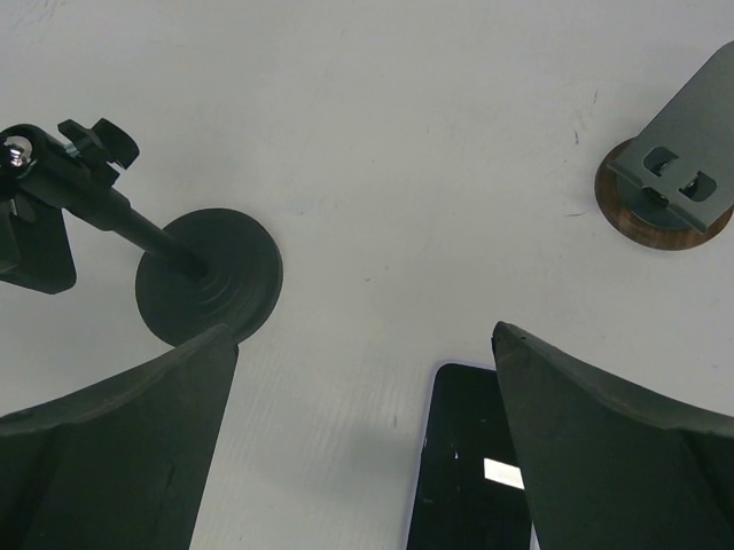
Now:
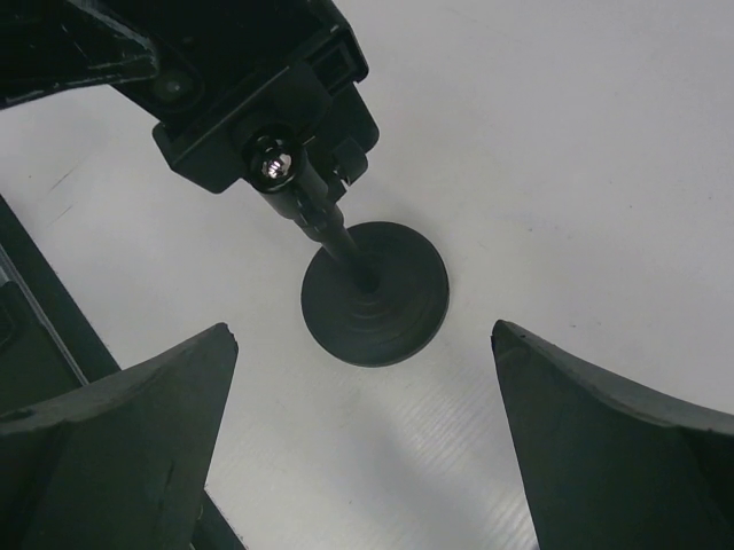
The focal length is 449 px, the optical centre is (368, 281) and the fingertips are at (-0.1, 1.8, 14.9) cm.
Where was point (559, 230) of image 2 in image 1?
[325, 203]
